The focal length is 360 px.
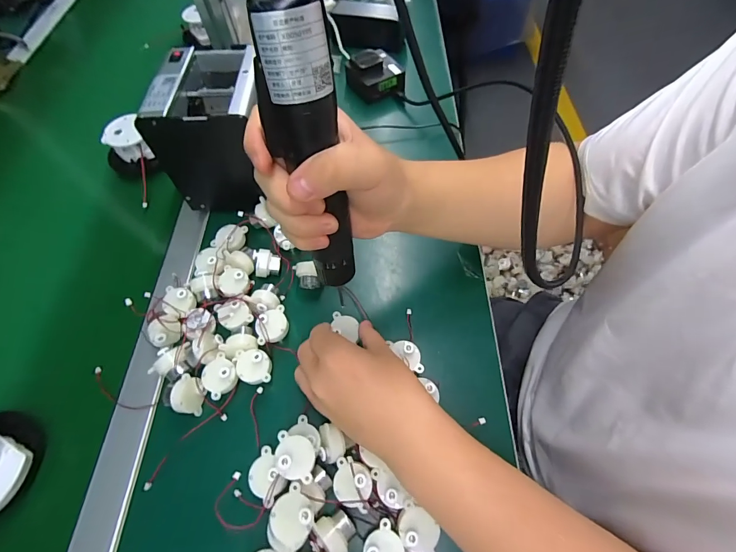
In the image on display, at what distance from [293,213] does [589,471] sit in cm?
33.5

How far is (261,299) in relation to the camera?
15.13 inches

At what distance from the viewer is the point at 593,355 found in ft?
1.142

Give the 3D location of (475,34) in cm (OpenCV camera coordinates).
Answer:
(46.6, -104.9, 158.3)

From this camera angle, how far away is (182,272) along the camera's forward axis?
17.11 inches

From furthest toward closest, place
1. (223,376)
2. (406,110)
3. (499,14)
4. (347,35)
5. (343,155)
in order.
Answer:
(499,14) > (347,35) > (406,110) > (223,376) > (343,155)

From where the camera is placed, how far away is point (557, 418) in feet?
1.211

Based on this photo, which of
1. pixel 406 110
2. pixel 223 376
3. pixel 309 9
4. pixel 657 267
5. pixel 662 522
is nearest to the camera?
pixel 309 9

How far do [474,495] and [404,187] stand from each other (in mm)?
219

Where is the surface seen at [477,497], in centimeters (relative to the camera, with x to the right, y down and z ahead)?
(7.5, 15.2, 25.0)

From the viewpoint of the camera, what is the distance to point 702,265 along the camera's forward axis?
25.7cm

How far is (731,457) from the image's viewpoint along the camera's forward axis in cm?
22.1

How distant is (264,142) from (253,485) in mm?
273

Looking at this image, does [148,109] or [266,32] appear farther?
[148,109]

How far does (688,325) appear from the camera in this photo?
264 mm

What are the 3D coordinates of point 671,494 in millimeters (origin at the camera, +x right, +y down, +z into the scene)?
(209, 151, 252)

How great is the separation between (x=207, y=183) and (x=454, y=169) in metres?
0.294

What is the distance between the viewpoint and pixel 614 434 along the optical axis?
1.004 feet

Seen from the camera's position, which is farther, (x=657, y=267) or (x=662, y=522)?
(x=657, y=267)

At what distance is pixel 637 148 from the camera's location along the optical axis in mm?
301

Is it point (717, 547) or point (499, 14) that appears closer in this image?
point (717, 547)

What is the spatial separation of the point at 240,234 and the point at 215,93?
0.508ft

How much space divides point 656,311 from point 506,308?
0.947ft
